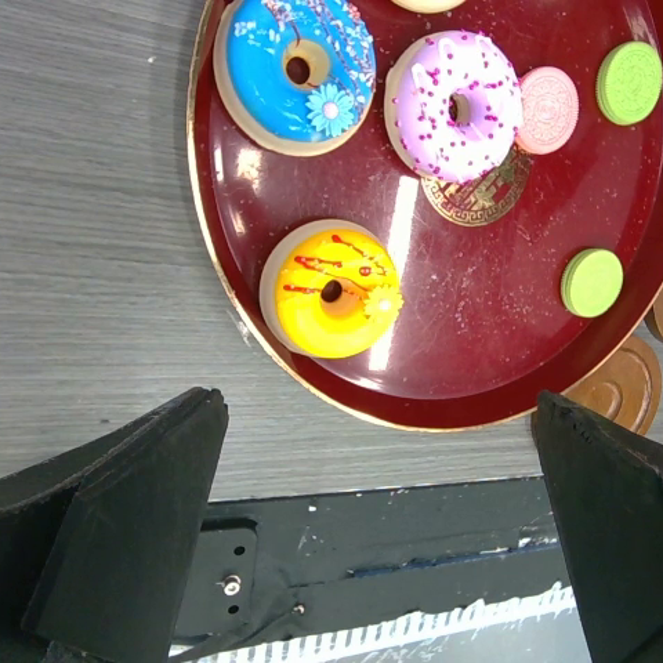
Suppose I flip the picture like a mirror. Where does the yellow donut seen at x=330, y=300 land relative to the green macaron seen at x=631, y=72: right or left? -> right
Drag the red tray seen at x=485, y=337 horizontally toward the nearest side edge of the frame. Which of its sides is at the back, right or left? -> left
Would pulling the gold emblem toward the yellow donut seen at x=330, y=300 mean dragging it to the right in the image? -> no
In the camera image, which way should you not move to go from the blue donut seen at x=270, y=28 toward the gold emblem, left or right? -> left
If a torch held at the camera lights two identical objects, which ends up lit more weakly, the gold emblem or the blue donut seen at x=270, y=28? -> the gold emblem
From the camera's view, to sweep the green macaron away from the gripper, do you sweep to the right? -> yes
